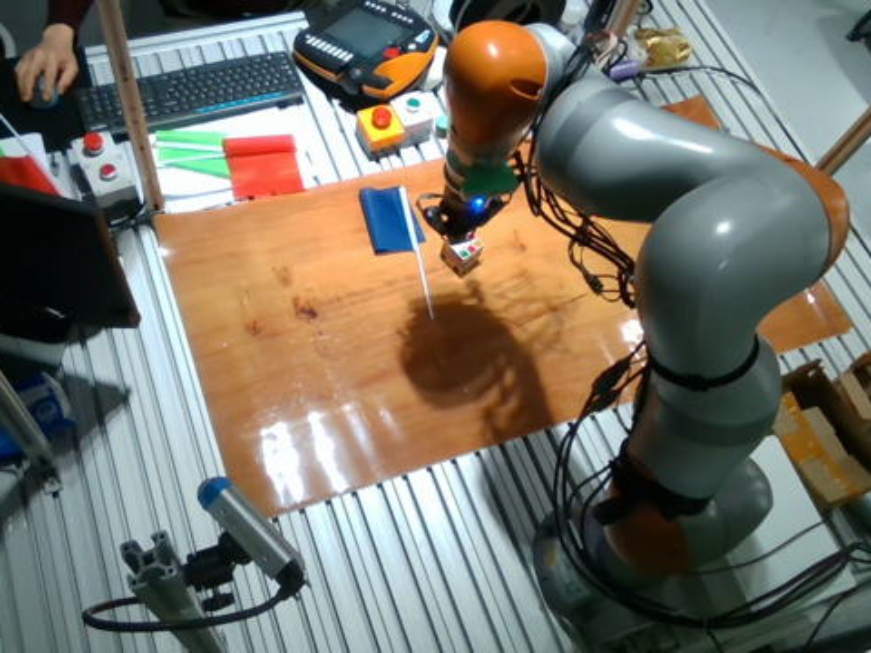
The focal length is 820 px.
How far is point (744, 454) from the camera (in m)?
0.886
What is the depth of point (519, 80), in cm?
97.8
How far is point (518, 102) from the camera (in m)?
0.998
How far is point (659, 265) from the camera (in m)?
0.754
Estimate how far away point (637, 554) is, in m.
0.959
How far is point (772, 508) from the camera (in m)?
1.006
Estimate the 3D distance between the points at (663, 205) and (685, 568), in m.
0.424
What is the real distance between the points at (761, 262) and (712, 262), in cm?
4.4
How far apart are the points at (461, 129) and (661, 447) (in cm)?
46.9
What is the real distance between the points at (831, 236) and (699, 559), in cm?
40.8
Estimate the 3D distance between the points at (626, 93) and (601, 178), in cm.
10.8
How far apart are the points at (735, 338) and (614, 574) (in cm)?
37.7
